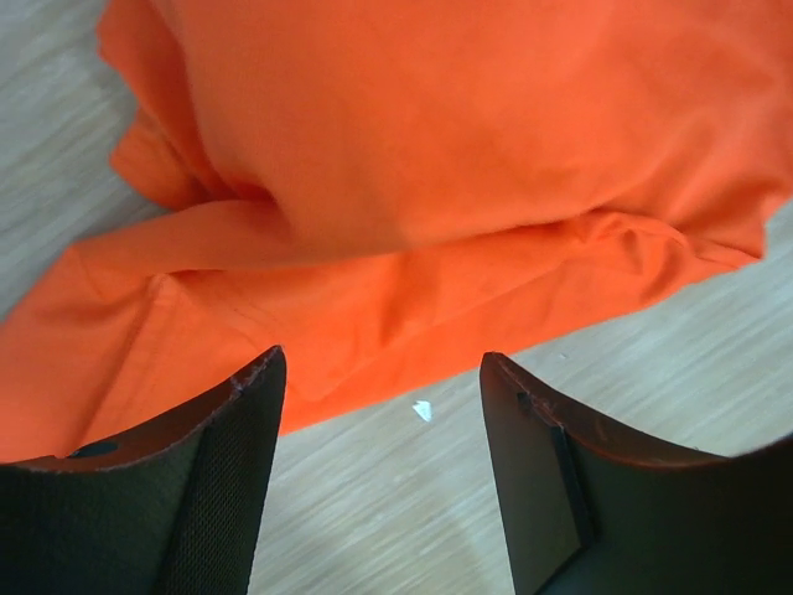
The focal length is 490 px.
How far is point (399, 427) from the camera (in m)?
0.294
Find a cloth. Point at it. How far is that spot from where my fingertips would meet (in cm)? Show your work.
Where the fingertips would meet: at (386, 360), depth ≈ 14.9 cm
Cloth: at (409, 189), depth ≈ 17.0 cm
Ahead = object depth - fingertip depth = 17.0 - 14.9 = 2.1 cm
Right of the fingertips ≈ 0.7 cm
Down from the fingertips ≈ -5.7 cm
Total distance = √(ahead² + right² + down²) = √(2.1² + 0.7² + (-5.7)²) = 6.1 cm
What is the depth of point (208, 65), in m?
0.130
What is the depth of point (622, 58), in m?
0.212
